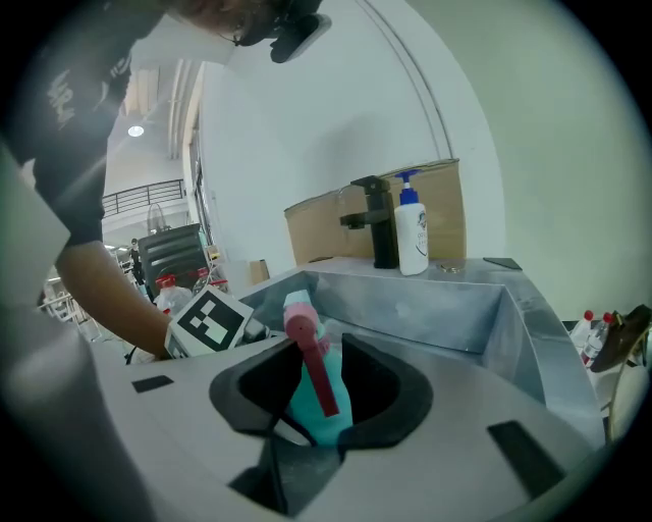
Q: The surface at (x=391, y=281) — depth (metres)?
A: 0.251
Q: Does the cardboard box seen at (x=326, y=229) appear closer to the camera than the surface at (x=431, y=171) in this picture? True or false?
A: False.
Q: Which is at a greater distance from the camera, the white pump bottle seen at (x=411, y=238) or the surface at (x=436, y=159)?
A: surface at (x=436, y=159)
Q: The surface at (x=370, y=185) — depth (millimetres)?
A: 254
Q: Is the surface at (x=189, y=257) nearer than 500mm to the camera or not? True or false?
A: False.
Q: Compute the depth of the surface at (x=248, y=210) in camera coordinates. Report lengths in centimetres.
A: 91.8
